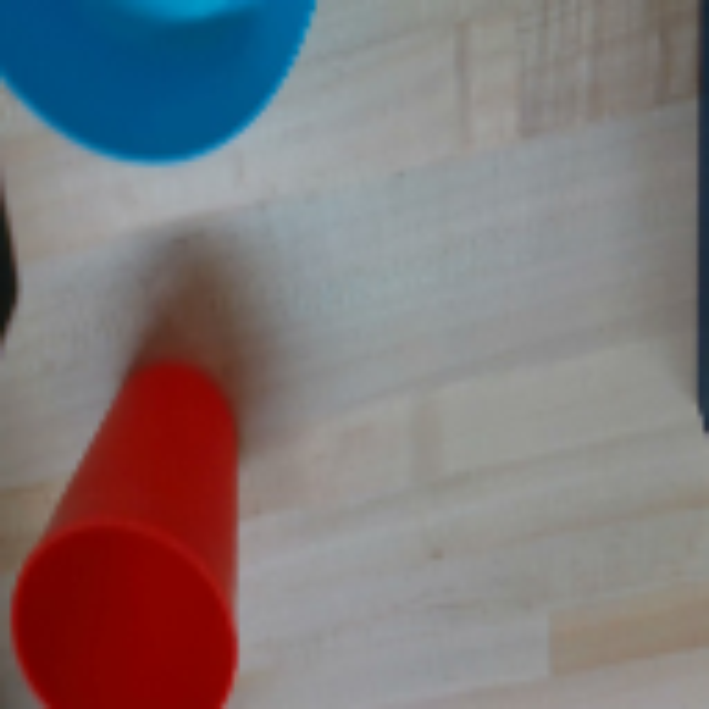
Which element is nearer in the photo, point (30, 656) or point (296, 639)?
point (30, 656)

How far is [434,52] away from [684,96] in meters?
0.085

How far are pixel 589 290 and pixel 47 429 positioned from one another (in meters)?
0.214

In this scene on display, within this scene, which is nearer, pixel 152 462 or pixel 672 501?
pixel 152 462

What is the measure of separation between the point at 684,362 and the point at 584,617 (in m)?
0.103

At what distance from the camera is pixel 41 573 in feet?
0.719

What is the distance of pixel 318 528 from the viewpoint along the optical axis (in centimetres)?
29.5

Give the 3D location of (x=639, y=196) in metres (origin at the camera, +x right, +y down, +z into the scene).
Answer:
(0.101, -0.041, 0.244)

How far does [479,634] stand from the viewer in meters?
0.319

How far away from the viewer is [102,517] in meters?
0.189

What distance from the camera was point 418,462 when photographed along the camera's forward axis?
11.16 inches

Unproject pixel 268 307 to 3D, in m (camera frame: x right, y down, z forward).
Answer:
(-0.033, -0.013, 0.256)

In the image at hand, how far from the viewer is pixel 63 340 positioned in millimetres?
259

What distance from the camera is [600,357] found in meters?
0.266

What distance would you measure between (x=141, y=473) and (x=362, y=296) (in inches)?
3.68

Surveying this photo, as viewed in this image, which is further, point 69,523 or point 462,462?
point 462,462

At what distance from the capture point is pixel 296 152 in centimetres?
23.6

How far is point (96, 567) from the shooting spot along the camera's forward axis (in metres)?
0.249

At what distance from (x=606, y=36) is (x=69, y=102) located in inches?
6.59

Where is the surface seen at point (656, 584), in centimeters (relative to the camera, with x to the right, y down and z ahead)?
(13.5, 7.8, 30.9)

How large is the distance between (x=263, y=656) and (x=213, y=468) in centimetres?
12.1
